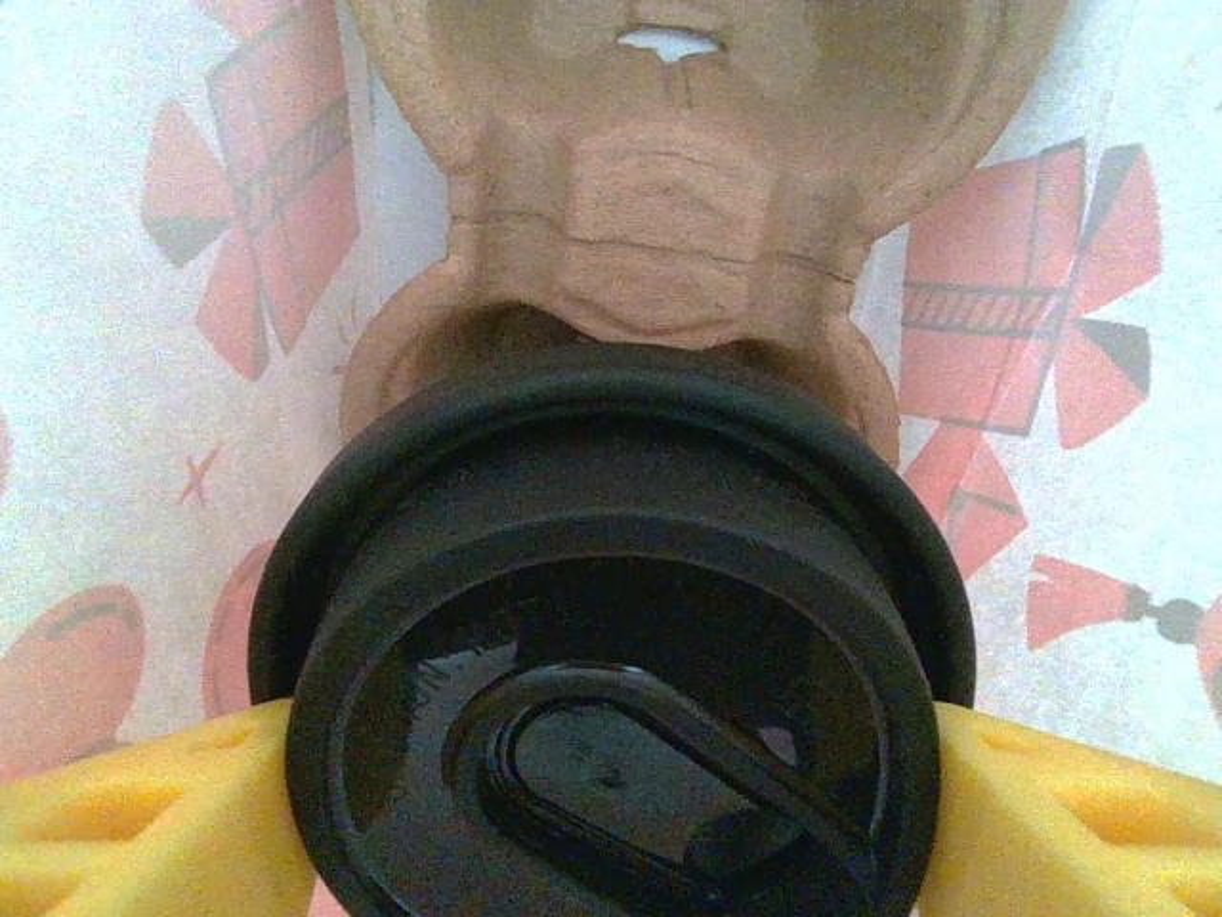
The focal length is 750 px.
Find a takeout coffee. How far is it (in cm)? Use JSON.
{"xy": [621, 669], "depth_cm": 7.6}
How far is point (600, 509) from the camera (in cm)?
7.0
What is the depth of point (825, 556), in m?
0.074
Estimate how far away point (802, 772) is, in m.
0.083
